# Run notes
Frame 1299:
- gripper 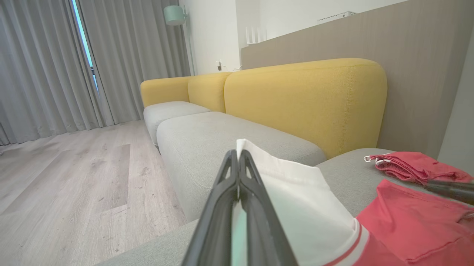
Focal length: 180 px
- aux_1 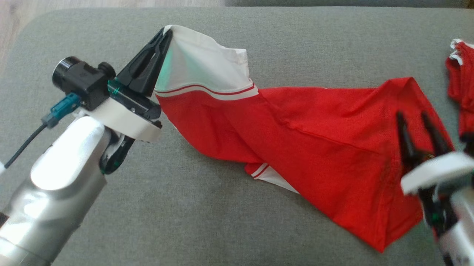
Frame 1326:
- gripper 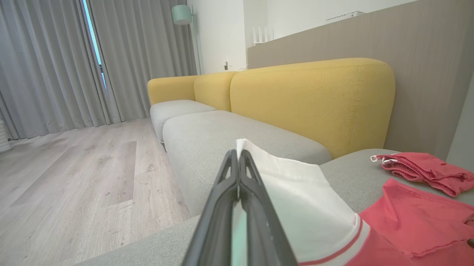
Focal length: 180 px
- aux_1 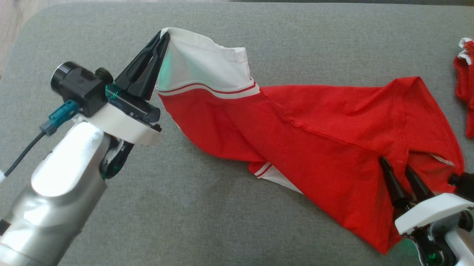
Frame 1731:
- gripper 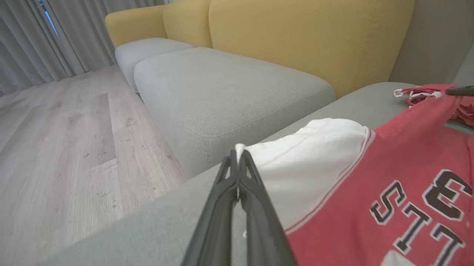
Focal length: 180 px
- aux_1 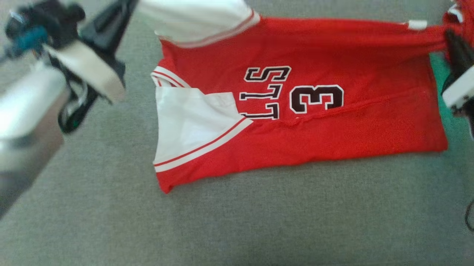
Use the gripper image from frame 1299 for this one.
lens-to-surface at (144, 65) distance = 9.9 ft
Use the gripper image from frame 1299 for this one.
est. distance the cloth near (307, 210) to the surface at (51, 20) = 12.5 ft
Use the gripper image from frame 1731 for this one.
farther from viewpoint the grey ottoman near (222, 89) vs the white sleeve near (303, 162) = the grey ottoman
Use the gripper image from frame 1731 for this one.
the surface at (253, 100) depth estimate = 1.7 ft
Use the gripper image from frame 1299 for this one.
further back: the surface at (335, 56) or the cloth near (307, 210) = the surface at (335, 56)
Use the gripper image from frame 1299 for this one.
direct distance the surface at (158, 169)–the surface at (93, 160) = 2.5 ft
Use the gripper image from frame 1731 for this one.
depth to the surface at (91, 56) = 8.4 ft
